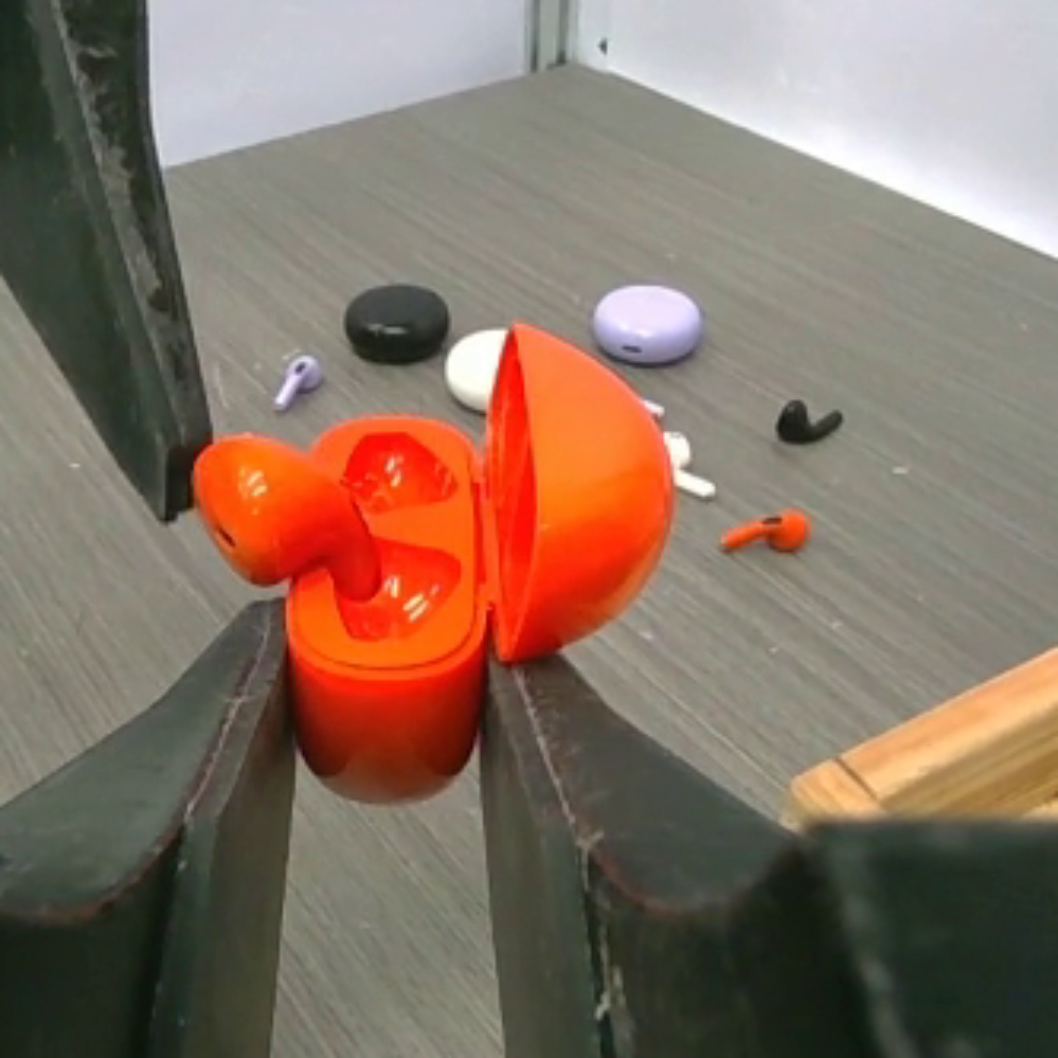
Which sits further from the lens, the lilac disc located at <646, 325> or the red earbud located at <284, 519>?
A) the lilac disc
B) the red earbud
A) the lilac disc
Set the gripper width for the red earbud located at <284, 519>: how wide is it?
1.8 cm
